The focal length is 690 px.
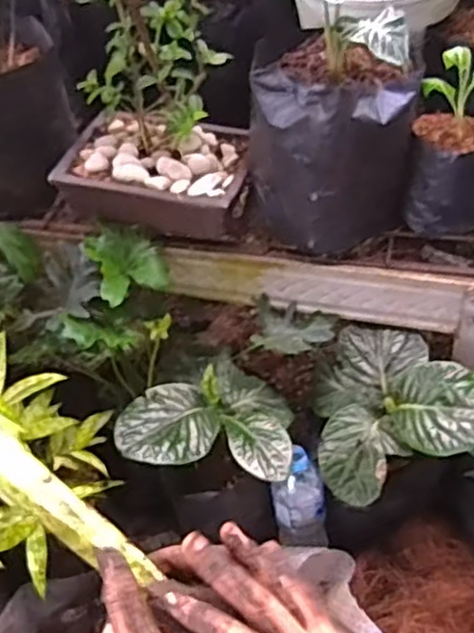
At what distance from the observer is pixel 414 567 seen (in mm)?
861

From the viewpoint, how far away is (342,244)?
83.5 centimetres

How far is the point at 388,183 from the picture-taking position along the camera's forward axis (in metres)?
0.824

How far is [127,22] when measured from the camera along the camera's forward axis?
33.19 inches

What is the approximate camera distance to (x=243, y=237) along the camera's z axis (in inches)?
34.72

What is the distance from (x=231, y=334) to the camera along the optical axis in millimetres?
1250

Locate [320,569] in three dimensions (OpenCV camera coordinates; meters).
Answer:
(0.109, 0.331, 0.897)

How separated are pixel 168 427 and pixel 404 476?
0.318 m

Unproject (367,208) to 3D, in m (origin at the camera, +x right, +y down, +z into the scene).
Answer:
(0.152, -0.126, 0.818)

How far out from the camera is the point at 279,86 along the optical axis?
75.8 cm

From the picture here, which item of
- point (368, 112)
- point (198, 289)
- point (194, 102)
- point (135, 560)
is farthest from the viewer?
point (198, 289)

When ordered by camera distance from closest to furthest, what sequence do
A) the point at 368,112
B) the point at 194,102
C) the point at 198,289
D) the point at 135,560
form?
the point at 135,560
the point at 368,112
the point at 194,102
the point at 198,289

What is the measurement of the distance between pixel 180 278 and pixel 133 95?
237 millimetres

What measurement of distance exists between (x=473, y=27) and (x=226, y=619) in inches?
32.26

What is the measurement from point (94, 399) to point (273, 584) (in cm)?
64.5

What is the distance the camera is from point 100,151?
0.880 metres

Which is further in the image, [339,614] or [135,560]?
[339,614]

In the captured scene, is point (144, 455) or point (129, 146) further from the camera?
point (129, 146)

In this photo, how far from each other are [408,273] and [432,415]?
168 mm

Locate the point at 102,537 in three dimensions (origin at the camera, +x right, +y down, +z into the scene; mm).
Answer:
(-80, 131, 404)

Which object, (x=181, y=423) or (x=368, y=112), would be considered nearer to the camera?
(x=368, y=112)

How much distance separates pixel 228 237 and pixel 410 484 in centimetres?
39.7

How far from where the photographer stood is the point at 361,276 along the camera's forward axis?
2.778ft
